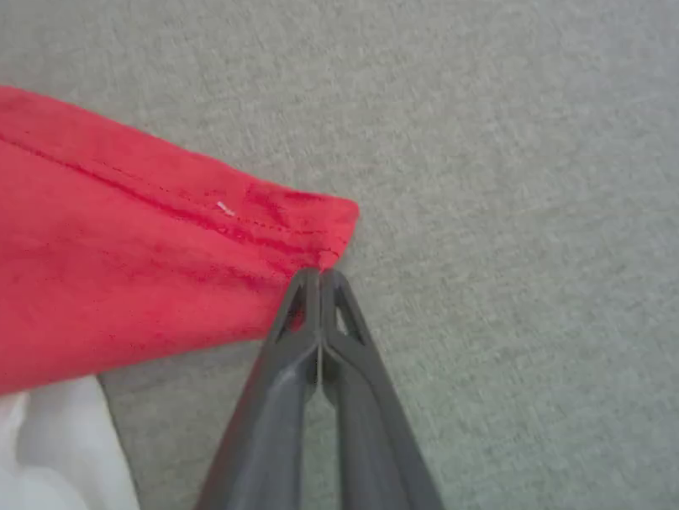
1. How far back from the lens is the spot at [570, 128]?
13.7 centimetres.
2. Find the distance between the spot at [570, 128] and the spot at [286, 146].
9.1 centimetres.
3. Camera distance of the spot at [491, 397]?
11.5 centimetres.
